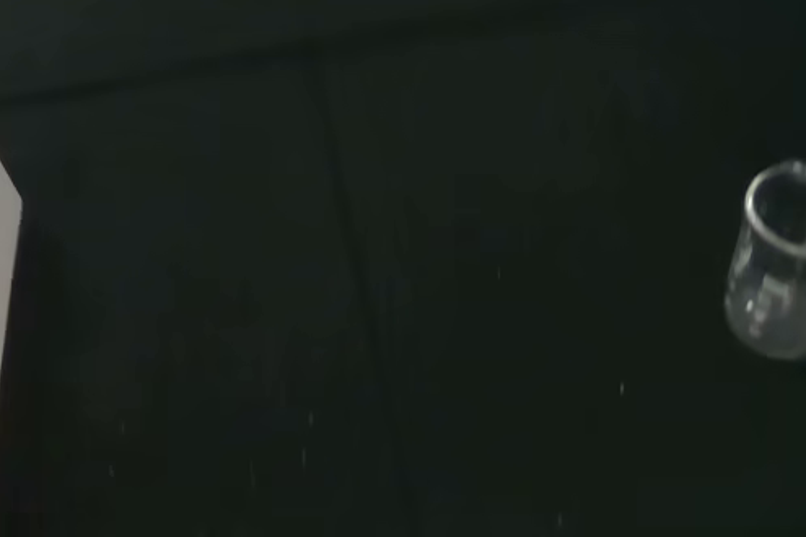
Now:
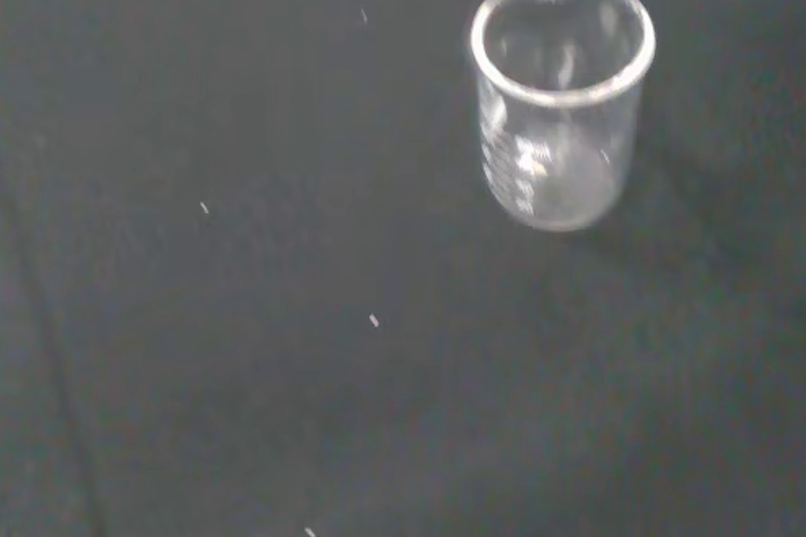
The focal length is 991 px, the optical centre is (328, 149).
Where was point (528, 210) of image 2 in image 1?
[756, 336]
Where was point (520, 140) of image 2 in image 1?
[767, 277]
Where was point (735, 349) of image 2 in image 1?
out of view
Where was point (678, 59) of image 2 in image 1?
out of view
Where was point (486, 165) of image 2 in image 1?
[728, 295]
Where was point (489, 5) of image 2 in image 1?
[760, 177]
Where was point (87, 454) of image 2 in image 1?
[395, 424]
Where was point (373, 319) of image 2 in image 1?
[621, 385]
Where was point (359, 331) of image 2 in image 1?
[608, 390]
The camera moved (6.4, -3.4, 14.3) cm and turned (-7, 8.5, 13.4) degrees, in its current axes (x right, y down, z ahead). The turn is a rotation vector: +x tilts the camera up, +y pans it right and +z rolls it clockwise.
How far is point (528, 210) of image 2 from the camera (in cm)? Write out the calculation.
In image 1: (756, 336)
Lens distortion: small
Without the rotation = (756, 336) rotated by (7, -8.5, -13.4) degrees = (604, 126)
Shift in y = 126 - 210 = -84 px
Pixels from centre = 126 - 149 = -23 px
Depth = (focal length * move down - pixels from centre * move ahead) / shift = (991 * (-3.4) - (-23) * 14.3) / (-84) = (-3369.4 - (-328.9)) / (-84) = -3040.5 / (-84) = 36.2 cm
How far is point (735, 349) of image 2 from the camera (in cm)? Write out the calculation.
In image 1: out of view, so can't triangulate
Estimated depth ~ 32.1 cm
